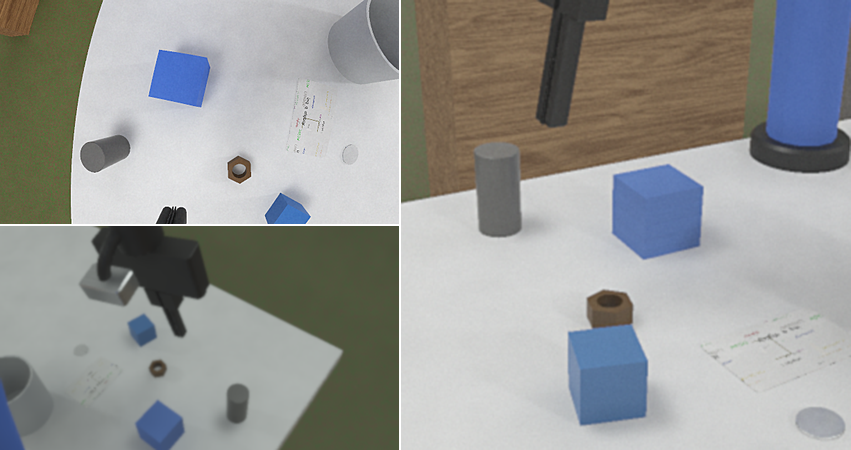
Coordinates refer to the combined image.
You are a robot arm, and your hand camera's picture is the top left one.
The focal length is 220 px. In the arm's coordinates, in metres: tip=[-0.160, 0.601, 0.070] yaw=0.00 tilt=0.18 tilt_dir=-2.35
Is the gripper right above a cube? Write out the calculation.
Cube: pixel (180, 78)
Where the gripper would land: (196, 171)
Gap right in the picture ≈ -0.011 m
Gap up in the picture ≈ 0.101 m
Picture right, in the arm's axes = (cos(yaw), sin(yaw)) = (cos(0.00), sin(0.00)) = (1.000, 0.000)
Picture up, in the arm's axes = (-sin(yaw), cos(yaw)) = (0.000, 1.000)
Move = gap right × picture right + gap up × picture up = -0.011 × (1.000, 0.000) + 0.101 × (0.000, 1.000) = (-0.011, 0.101) m
New position = tip + move = (-0.160, 0.601) + (-0.011, 0.101) = (-0.171, 0.702) m
Distance to move = √((-0.011)² + 0.101²) = 0.102 m
Lined up (within 0.02 m)? 0.102 ≥ 0.02, so no
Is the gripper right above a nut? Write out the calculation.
Nut: pixel (241, 176)
Where the gripper would land: (196, 171)
Gap right in the picture ≈ 0.052 m
Gap up in the picture ≈ -0.001 m
Picture right, in the arm's axes = (cos(yaw), sin(yaw)) = (cos(0.00), sin(0.00)) = (1.000, 0.000)
Picture up, in the arm's axes = (-sin(yaw), cos(yaw)) = (0.000, 1.000)
Move = gap right × picture right + gap up × picture up = 0.052 × (1.000, 0.000) + (-0.001) × (0.000, 1.000) = (0.052, -0.001) m
New position = tip + move = (-0.160, 0.601) + (0.052, -0.001) = (-0.108, 0.600) m
Distance to move = √(0.052² + (-0.001)²) = 0.052 m
Lined up (within 0.02 m)? 0.052 ≥ 0.02, so no
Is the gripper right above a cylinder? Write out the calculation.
Cylinder: pixel (104, 152)
Where the gripper would land: (196, 171)
Gap right in the picture ≈ -0.084 m
Gap up in the picture ≈ 0.030 m
Picture right, in the arm's axes = (cos(yaw), sin(yaw)) = (cos(0.00), sin(0.00)) = (1.000, 0.000)
Picture up, in the arm's axes = (-sin(yaw), cos(yaw)) = (0.000, 1.000)
Move = gap right × picture right + gap up × picture up = -0.084 × (1.000, 0.000) + 0.030 × (0.000, 1.000) = (-0.084, 0.030) m
New position = tip + move = (-0.160, 0.601) + (-0.084, 0.030) = (-0.244, 0.631) m
Distance to move = √((-0.084)² + 0.030²) = 0.089 m
Lined up (within 0.02 m)? 0.089 ≥ 0.02, so no
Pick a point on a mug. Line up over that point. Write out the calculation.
Mug: pixel (390, 35)
Where the gripper would land: (196, 171)
Gap right in the picture ≈ 0.240 m
Gap up in the picture ≈ 0.178 m
Picture right, in the arm's axes = (cos(yaw), sin(yaw)) = (cos(0.00), sin(0.00)) = (1.000, 0.000)
Picture up, in the arm's axes = (-sin(yaw), cos(yaw)) = (0.000, 1.000)
Move = gap right × picture right + gap up × picture up = 0.240 × (1.000, 0.000) + 0.178 × (0.000, 1.000) = (0.240, 0.178) m
New position = tip + move = (-0.160, 0.601) + (0.240, 0.178) = (0.080, 0.779) m
Distance to move = √(0.240² + 0.178²) = 0.299 m
Lined up before moving (within 0.02 m)? 0.299 ≥ 0.02, so no
